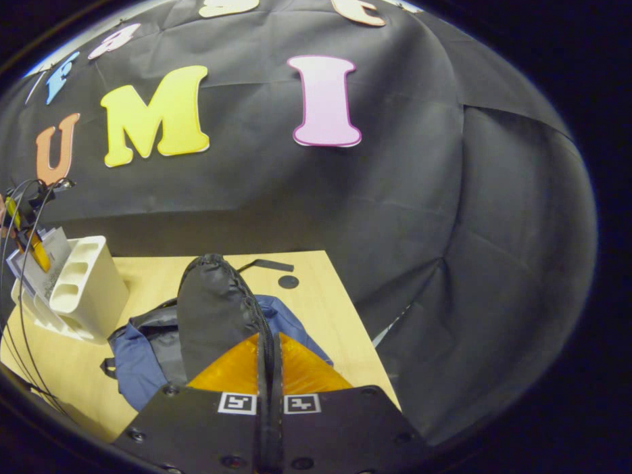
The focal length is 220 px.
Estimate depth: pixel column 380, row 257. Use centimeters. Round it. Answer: 73 centimeters
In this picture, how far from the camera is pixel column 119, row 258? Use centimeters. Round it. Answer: 57 centimeters
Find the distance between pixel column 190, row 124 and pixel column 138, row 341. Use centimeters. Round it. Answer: 59 centimeters
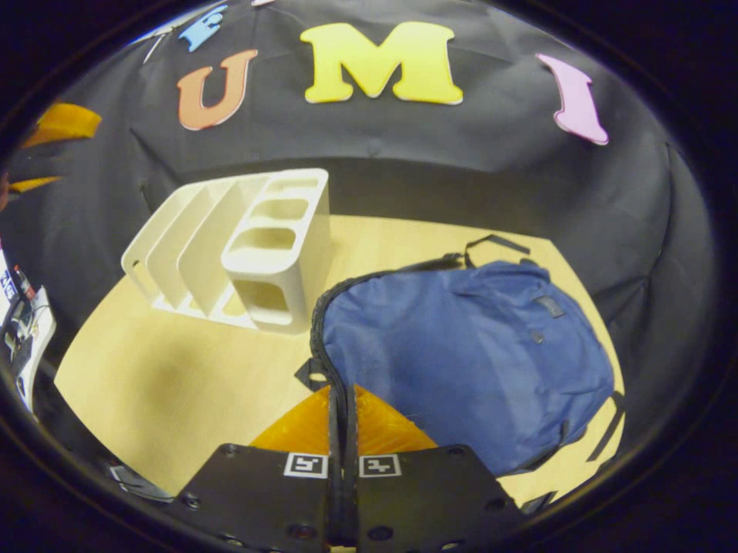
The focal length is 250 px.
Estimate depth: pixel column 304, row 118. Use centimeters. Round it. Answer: 50 centimeters
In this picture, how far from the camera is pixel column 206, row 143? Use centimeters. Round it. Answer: 49 centimeters
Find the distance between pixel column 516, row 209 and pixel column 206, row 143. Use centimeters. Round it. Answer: 84 centimeters
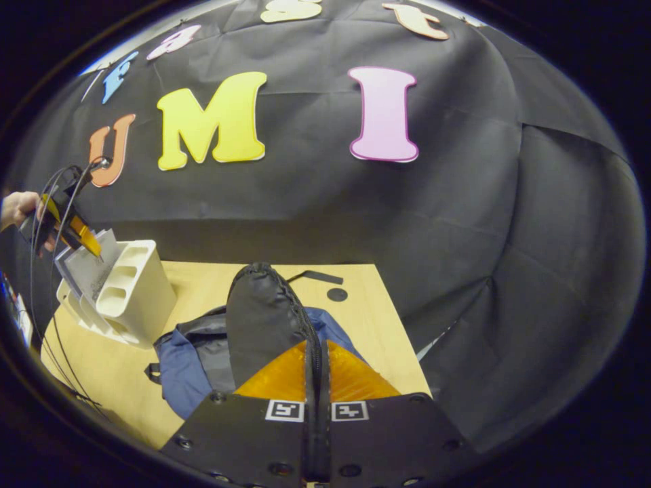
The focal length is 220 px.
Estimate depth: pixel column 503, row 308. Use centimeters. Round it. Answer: 54 centimeters
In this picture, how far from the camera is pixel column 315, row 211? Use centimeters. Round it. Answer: 59 centimeters
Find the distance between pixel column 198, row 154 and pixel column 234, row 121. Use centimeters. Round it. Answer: 15 centimeters
